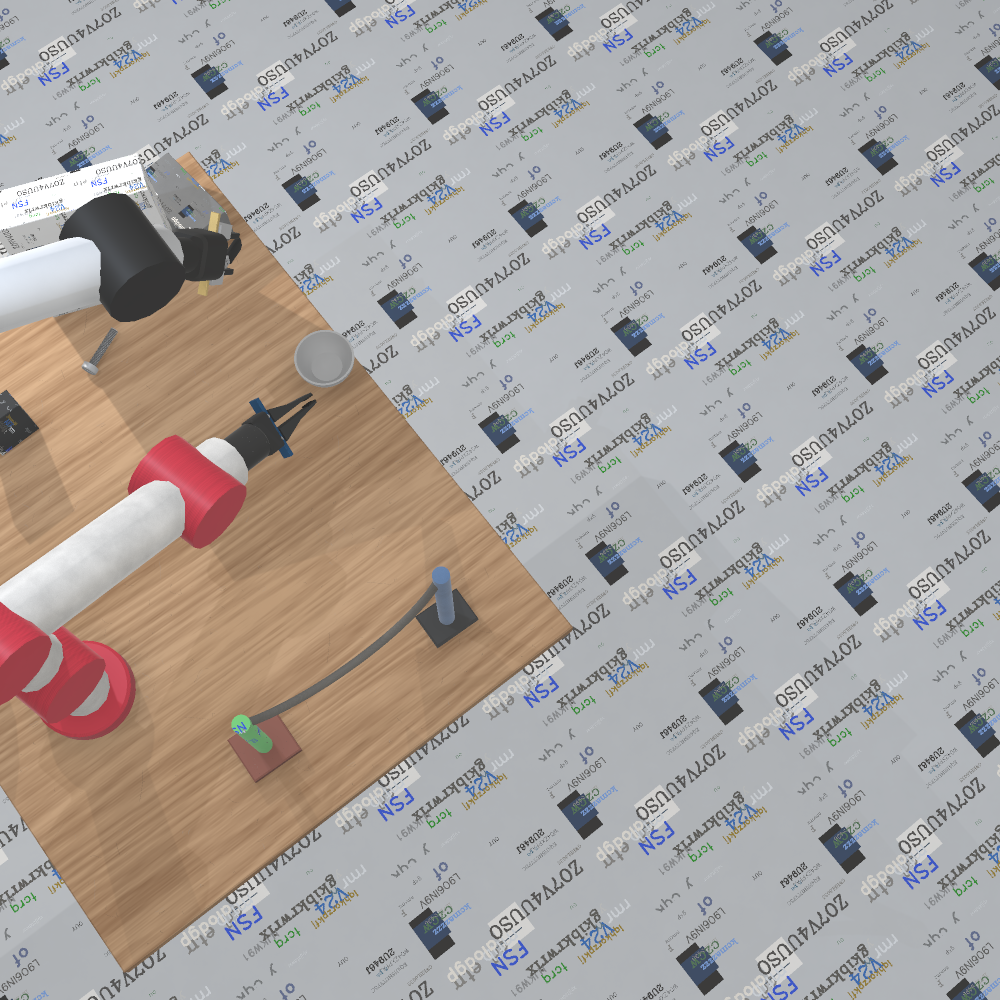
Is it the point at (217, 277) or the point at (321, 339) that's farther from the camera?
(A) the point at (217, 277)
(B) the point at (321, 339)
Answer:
B
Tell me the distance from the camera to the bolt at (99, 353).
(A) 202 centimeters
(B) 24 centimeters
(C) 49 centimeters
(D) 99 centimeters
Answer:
A
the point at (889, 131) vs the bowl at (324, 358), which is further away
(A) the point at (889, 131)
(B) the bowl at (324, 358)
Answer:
A
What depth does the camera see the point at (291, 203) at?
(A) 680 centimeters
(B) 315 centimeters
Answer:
B
